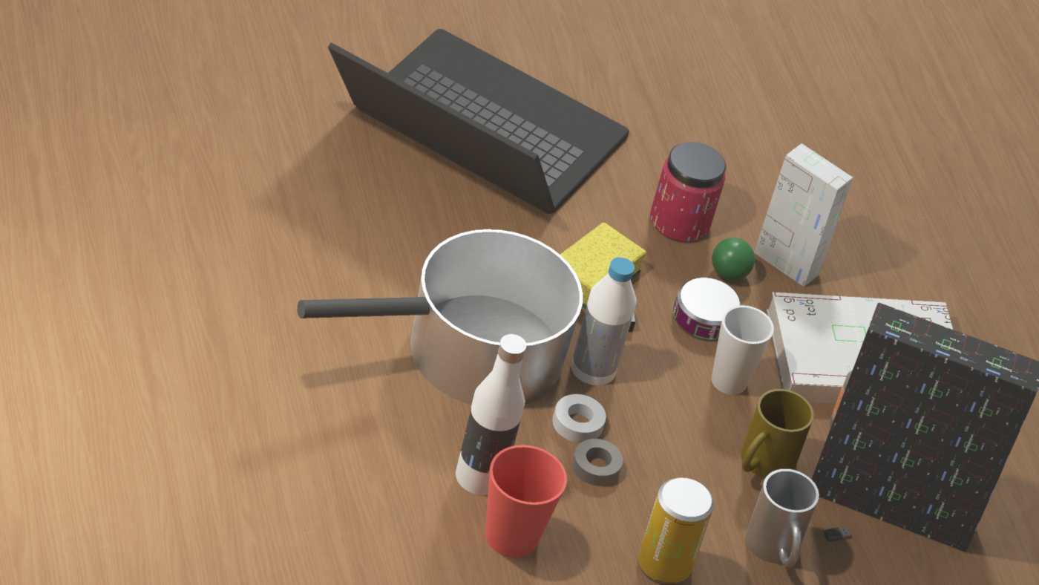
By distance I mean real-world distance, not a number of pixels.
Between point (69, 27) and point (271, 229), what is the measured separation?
1.496ft

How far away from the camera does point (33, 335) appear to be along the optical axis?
134.03 inches

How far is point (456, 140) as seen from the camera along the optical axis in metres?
3.659

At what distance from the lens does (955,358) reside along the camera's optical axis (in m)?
3.234

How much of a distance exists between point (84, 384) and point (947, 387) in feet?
3.359

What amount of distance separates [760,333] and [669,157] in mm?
294

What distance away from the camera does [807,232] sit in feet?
11.980

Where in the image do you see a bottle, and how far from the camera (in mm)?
(493, 417), 3254 mm

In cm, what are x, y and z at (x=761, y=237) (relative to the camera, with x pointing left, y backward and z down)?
(-32.0, -371.1, -7.3)

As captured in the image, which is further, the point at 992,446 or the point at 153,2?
the point at 153,2

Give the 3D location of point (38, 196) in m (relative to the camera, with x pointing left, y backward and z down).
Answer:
(0.613, -3.574, -0.122)

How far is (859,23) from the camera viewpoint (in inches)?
162.52

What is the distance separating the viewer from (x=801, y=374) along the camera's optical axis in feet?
11.618

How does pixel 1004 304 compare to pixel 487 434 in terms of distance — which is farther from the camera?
pixel 1004 304

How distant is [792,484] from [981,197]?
729 millimetres

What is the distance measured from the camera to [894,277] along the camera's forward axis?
3749 millimetres

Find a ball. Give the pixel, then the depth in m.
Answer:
(733, 258), 3.649 m

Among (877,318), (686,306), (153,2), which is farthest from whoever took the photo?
(153,2)

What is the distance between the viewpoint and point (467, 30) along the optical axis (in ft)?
12.989
